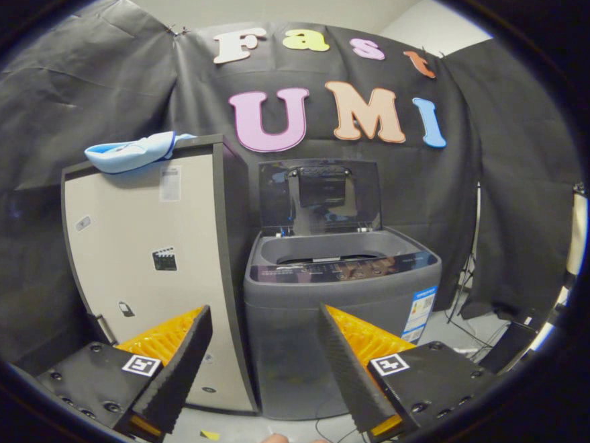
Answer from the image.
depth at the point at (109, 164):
0.209 m
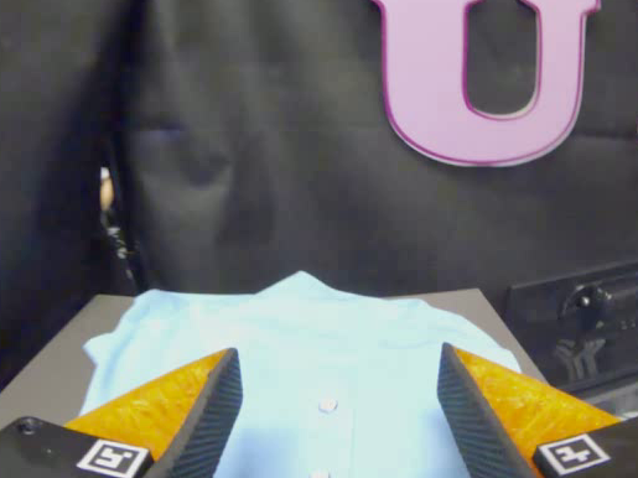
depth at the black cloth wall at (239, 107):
0.464 m
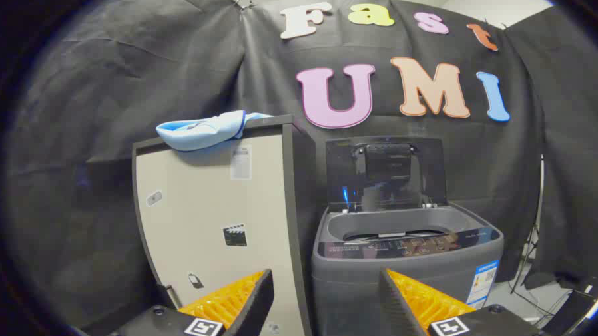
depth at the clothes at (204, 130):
0.283 m
